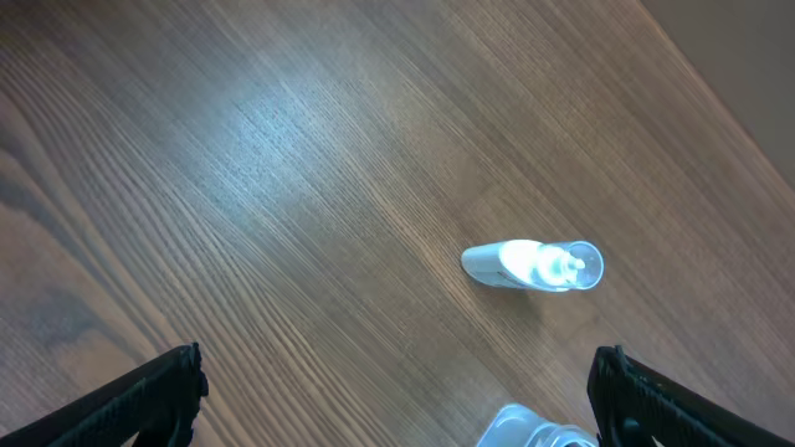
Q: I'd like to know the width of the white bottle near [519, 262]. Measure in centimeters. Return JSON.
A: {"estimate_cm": 3.3}
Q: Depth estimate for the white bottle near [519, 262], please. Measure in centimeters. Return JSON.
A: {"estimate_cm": 28.3}
